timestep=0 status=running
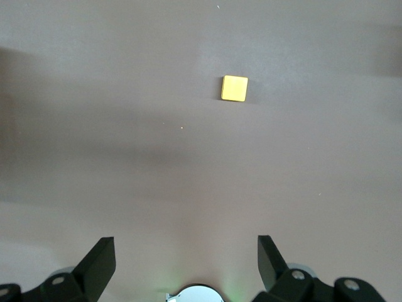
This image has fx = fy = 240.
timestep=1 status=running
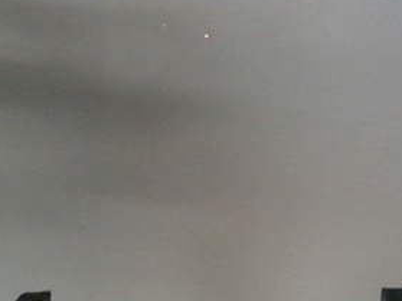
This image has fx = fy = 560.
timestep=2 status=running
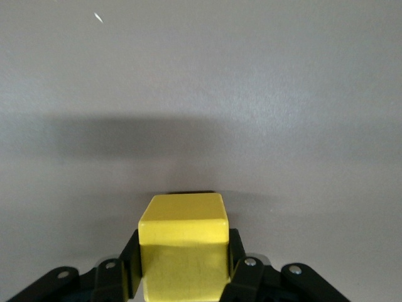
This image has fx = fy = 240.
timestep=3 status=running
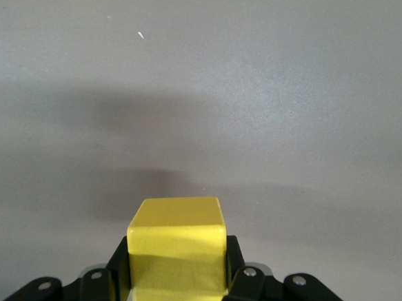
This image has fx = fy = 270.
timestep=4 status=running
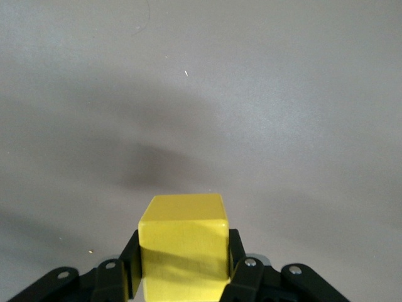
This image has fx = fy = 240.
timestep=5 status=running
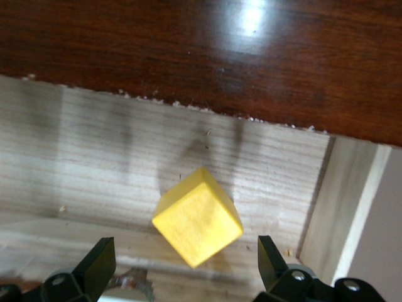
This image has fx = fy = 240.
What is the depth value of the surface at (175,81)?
Its depth is about 11.6 centimetres.

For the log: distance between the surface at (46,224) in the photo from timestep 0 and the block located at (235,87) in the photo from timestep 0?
approx 62.7 centimetres

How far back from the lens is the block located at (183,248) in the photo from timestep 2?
The block located at (183,248) in the photo from timestep 2 sits about 13.2 centimetres away.

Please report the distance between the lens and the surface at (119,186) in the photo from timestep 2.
Roughly 18.0 centimetres from the viewpoint.

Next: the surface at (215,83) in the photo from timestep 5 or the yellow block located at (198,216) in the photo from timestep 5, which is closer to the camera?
Looks like the surface at (215,83) in the photo from timestep 5.

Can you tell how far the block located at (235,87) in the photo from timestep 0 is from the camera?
About 51.5 centimetres from the camera.

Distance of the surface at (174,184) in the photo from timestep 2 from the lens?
Its depth is about 18.0 centimetres.

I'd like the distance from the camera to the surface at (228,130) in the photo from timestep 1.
Roughly 60.9 centimetres.

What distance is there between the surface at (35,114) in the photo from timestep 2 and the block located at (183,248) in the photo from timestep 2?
Somewhere around 14.1 centimetres.

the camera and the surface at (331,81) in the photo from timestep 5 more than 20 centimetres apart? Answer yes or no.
no

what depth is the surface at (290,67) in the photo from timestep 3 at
Maybe 23.5 centimetres.

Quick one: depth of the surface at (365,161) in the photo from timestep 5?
16.7 centimetres, roughly.

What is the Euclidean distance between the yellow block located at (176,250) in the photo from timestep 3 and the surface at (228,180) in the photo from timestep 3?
About 12.7 centimetres.

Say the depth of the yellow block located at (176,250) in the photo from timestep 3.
13.3 centimetres.

